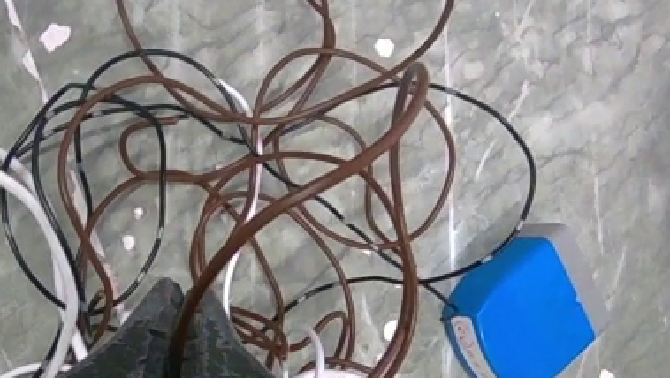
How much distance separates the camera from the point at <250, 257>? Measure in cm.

Around 23cm.

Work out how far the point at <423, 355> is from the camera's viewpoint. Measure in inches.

Around 10in.

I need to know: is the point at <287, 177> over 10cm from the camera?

Yes.

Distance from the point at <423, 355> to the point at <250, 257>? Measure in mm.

Around 74mm.

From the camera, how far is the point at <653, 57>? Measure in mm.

Around 345mm.

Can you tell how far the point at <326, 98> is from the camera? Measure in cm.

Around 25cm.

